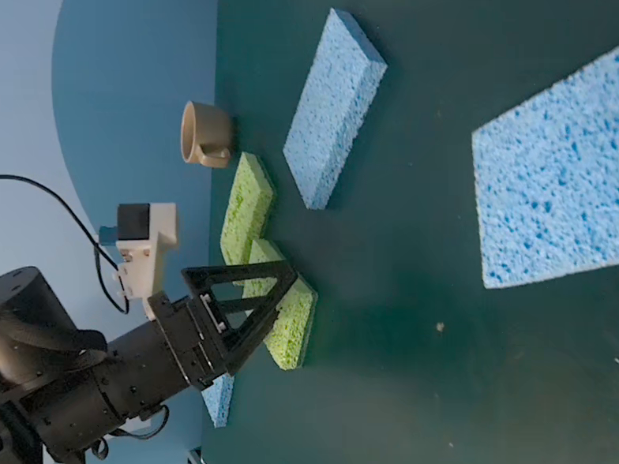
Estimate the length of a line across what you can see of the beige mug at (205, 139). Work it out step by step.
Actual size ≈ 6.6 cm
Edges: (203, 165), (210, 105)
Apparent size = sqrt((210 - 203)^2 + (165 - 105)^2) = 60 px
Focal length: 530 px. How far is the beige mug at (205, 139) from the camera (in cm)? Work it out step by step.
Distance from the camera = focal length * actual size / apparent size = 530 * 6.6 / 60 = 58.3 cm
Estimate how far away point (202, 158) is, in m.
0.617
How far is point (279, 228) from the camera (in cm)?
52.5
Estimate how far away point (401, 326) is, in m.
0.345
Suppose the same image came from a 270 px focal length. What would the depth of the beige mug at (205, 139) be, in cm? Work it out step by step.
Distance from the camera = focal length * actual size / apparent size = 270 * 6.6 / 60 = 29.7 cm
